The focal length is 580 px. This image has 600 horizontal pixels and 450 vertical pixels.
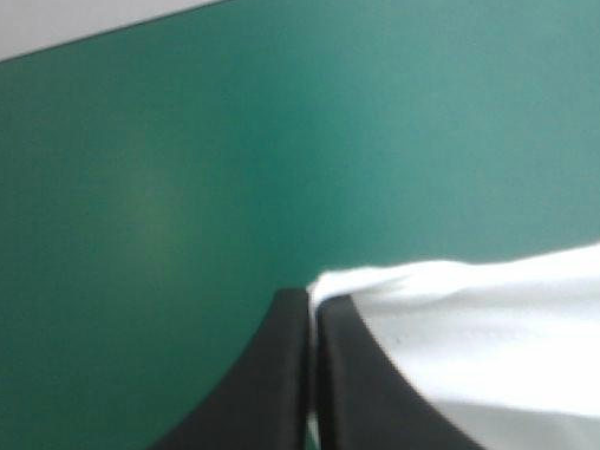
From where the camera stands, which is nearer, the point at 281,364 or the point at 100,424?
the point at 281,364

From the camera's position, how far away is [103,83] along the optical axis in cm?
36.8

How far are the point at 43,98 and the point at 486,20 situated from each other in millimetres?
277

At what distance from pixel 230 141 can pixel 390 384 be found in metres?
0.27

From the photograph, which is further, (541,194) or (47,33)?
(47,33)

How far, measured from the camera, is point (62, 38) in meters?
0.39

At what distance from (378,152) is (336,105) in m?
0.04

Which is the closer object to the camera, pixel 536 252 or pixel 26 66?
pixel 536 252

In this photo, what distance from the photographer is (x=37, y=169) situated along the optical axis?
359 mm

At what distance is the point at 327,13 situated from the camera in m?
0.34

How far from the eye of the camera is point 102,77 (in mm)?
371

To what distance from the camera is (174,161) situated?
338 millimetres

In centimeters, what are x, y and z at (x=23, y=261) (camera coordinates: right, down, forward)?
(-15.7, 2.0, 34.1)

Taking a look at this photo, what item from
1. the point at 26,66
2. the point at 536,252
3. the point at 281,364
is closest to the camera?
the point at 281,364

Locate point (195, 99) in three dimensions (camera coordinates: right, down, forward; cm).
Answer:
(-6.3, -7.6, 34.8)

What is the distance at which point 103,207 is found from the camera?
0.34m

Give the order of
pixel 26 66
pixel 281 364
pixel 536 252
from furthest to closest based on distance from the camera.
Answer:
pixel 26 66 → pixel 536 252 → pixel 281 364

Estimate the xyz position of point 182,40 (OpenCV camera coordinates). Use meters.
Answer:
(-0.075, -0.117, 0.365)

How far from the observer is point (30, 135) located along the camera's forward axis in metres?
0.37

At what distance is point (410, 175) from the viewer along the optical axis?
30.2cm

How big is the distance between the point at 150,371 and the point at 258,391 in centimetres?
23.6

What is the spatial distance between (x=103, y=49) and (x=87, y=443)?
23.6 centimetres
